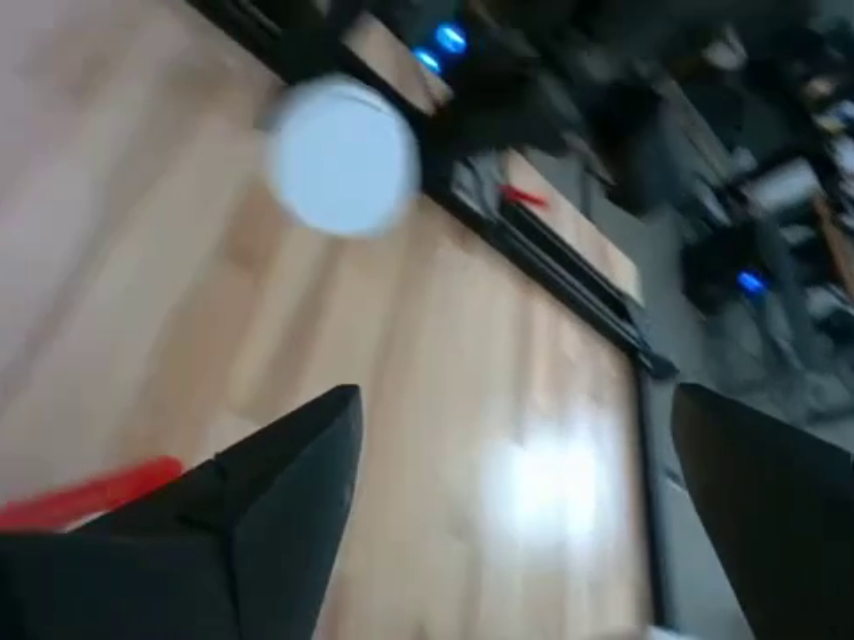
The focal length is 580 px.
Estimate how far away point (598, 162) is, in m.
0.211
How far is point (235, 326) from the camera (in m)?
0.355
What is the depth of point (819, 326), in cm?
343.0
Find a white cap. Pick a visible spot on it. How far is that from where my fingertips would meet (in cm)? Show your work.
Where the fingertips would meet: pixel (533, 415), depth: about 10.9 cm
White cap: pixel (342, 159), depth: about 14.9 cm
Ahead = object depth - fingertip depth = 14.9 - 10.9 = 4.0 cm
Right of the fingertips: about -4.5 cm
Down from the fingertips: about -5.9 cm
Distance = sqrt(ahead^2 + right^2 + down^2) = sqrt(4.0^2 + (-4.5)^2 + (-5.9)^2) = 8.4 cm
